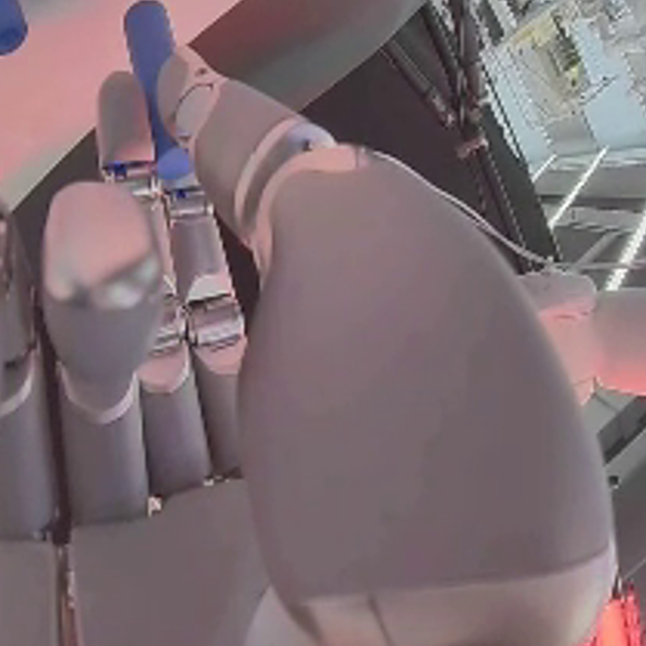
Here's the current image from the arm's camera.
How far do you reckon the short blue peg at (149, 44) is from the spot at pixel (641, 78)?
(1) 382 centimeters (2) 719 centimeters
Answer:
1
What's the z-distance of the short blue peg at (149, 44) from the camera?
(1) 22 centimeters (2) 11 centimeters
Answer:
2
camera to the spot at pixel (264, 26) distance pls
(1) 12 centimeters (2) 26 centimeters
Answer:
2
camera to the spot at pixel (38, 106) distance pls
(1) 8 centimeters (2) 5 centimeters (3) 15 centimeters (4) 2 centimeters
Answer:
3
Checking: how far is the spot at pixel (641, 78) from my camera right now?
(1) 253 centimeters (2) 382 centimeters
Answer:
1
Distance, the spot at pixel (270, 23) to the spot at pixel (601, 23)?
(1) 1291 centimeters (2) 347 centimeters (3) 670 centimeters
Answer:
2
How far does the spot at pixel (455, 146) lie from the point of view of this shot?
(1) 114 centimeters (2) 197 centimeters (3) 66 centimeters (4) 38 centimeters
Answer:
3
Tell me how far into the scene the spot at pixel (270, 23) sits, measured from the camera.
(1) 26 centimeters (2) 17 centimeters
Answer:
1
